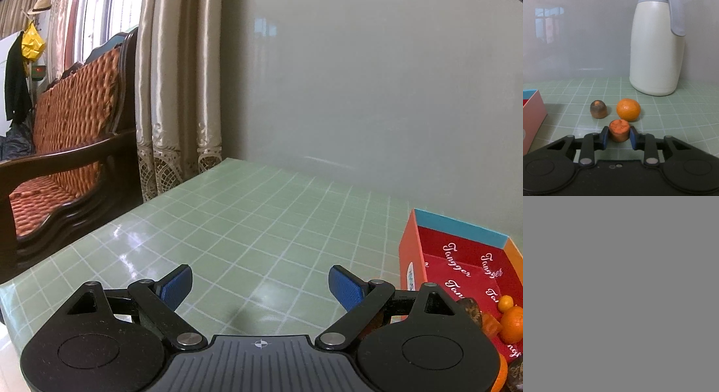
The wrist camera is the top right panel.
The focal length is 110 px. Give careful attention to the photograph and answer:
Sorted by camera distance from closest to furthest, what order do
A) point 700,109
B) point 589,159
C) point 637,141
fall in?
point 589,159 → point 637,141 → point 700,109

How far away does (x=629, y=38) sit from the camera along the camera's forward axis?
1.008 feet

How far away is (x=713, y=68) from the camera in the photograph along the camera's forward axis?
32.3 cm

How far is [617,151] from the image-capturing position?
141 millimetres

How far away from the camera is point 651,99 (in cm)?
24.5

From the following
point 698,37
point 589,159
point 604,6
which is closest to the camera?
point 589,159

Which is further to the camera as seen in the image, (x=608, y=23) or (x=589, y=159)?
(x=608, y=23)

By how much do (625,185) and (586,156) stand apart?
0.031 metres

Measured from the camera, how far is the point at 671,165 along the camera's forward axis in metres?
0.048

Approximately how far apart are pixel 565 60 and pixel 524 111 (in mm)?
274

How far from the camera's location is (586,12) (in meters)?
0.261

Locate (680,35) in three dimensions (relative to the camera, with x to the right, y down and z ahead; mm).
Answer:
(92, -97, 136)

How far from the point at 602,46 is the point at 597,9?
5.07 inches

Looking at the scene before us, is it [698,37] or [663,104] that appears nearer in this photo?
[663,104]

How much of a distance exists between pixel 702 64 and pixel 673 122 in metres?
0.305

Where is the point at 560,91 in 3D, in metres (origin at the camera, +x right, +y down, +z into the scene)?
(-0.167, -0.020, 0.279)

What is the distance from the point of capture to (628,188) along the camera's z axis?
3.7cm

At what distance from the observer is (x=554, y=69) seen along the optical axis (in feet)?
1.204

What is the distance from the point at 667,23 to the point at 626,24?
161 mm

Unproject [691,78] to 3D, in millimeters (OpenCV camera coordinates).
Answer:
(265, -74, 358)

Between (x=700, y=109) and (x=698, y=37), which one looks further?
(x=698, y=37)

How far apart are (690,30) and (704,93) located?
21.2 centimetres

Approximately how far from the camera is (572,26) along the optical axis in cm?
28.4
